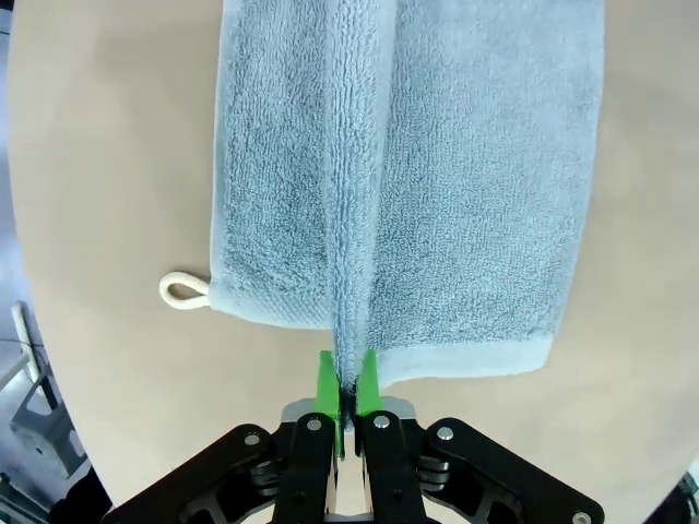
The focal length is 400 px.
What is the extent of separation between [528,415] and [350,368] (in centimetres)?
15.7

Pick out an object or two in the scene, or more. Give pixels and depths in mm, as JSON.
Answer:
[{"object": "towel", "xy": [437, 175], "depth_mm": 164}]

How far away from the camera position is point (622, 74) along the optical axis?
0.145 m

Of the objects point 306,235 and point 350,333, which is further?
point 306,235

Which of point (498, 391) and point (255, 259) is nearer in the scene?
point (255, 259)

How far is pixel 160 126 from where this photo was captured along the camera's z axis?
0.549 feet

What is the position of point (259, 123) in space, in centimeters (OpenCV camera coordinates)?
(-4.0, -6.5, 16.5)

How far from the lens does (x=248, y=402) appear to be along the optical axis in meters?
0.230

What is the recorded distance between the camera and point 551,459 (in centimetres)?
24.5

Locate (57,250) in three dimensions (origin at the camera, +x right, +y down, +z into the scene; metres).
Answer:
(-0.177, -0.012, 0.196)

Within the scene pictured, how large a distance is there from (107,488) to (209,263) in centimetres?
29.1

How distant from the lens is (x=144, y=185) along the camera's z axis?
179mm

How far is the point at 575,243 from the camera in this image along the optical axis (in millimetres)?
179

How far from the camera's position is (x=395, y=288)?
18.2 centimetres

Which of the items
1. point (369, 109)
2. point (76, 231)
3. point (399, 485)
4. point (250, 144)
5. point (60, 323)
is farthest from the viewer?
point (60, 323)

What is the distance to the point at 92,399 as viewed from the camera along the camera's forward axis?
242 millimetres

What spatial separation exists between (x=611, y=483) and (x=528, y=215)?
0.925 feet
